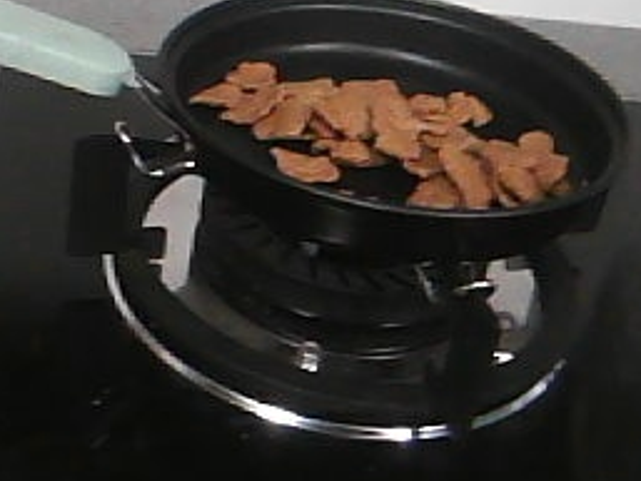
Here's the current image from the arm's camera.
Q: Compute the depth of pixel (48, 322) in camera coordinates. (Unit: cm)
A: 43.0 centimeters.
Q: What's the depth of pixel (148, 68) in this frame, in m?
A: 0.592 meters.
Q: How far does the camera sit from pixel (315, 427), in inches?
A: 16.0 inches.
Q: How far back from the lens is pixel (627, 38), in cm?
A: 71.9 centimeters.
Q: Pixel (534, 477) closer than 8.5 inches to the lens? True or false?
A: False.
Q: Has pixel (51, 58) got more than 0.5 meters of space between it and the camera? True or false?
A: False.
